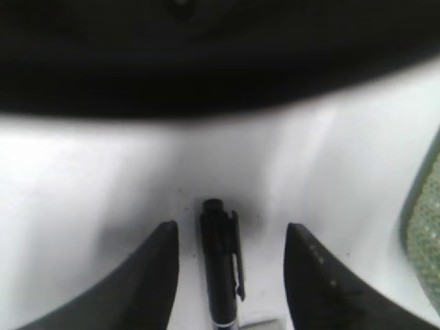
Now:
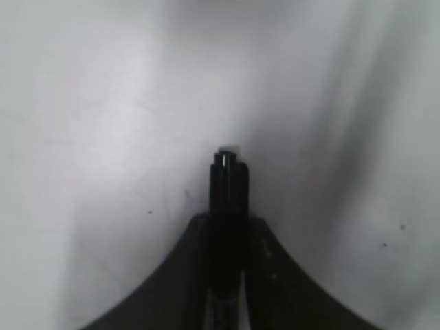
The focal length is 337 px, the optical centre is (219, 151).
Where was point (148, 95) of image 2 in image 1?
[133, 150]
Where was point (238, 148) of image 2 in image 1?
[216, 194]
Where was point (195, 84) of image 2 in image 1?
[178, 139]
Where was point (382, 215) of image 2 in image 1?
[332, 241]
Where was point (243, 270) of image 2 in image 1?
moved
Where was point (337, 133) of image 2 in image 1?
[301, 179]
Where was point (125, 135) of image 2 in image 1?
[108, 186]
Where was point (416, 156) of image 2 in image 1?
[361, 195]
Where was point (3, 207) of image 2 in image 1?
out of view
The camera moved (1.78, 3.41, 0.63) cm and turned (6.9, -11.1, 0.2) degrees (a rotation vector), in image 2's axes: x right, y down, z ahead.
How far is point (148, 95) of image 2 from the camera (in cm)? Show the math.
In image 1: (133, 150)
Lens distortion: small
With the camera's turn undone = (133, 150) rotated by (-6.9, 11.1, -0.2) degrees = (200, 190)
Shift in y = 190 − 95 = 95 px
Pixels from centre = 190 − 151 = 39 px
Depth = (focal length × move down − pixels from centre × move ahead) / shift = (337 × 3.41 − 39 × 0.63) / 95 = (1149.17 − 24.57) / 95 = 1124.6 / 95 = 11.8 cm
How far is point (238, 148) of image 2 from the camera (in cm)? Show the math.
In image 1: (216, 194)
Lens distortion: small
With the camera's turn undone = (216, 194) rotated by (-6.9, 11.1, -0.2) degrees = (283, 237)
Shift in y = 237 − 148 = 89 px
Pixels from centre = 237 − 151 = 86 px
Depth = (focal length × move down − pixels from centre × move ahead) / shift = (337 × 3.41 − 86 × 0.63) / 89 = (1149.17 − 54.18) / 89 = 1094.99 / 89 = 12.3 cm
